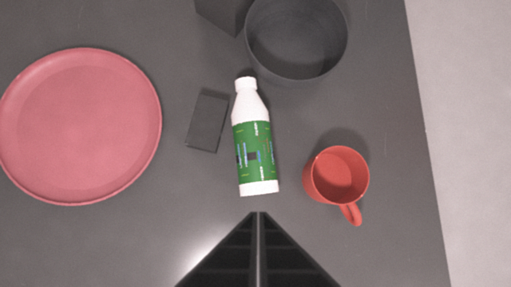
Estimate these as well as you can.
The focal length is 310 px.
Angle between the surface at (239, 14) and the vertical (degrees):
0
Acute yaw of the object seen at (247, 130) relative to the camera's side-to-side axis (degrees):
83
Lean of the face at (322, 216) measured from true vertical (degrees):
90
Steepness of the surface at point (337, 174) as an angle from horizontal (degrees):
0
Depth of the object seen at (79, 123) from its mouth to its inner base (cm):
1.3
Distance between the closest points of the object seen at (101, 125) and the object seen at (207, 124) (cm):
3.8
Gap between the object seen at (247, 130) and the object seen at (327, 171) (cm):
3.9
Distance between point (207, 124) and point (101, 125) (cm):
15.5
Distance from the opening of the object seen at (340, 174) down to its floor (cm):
5.6
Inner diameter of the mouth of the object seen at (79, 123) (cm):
21.8
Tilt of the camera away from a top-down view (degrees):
11
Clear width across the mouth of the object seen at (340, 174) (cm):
7.3
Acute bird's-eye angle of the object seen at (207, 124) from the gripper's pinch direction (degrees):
77
